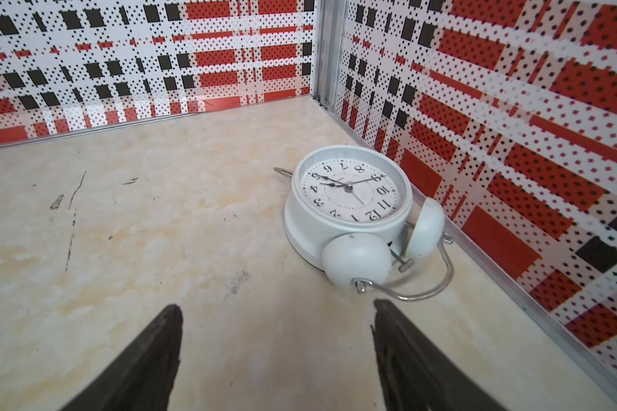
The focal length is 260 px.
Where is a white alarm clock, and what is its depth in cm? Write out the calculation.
Position in the image: (349, 198)
Opposite edges: (287, 237), (443, 212)
Size in pixels = sqrt((443 - 287)^2 + (237 - 212)^2) = 158 px
Actual size ≈ 12.8 cm
Distance from the camera = focal length * actual size / size in pixels = 260 * 12.8 / 158 = 21.1 cm
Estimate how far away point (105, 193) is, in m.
0.30
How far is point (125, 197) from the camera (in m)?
0.30
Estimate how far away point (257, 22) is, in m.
0.44
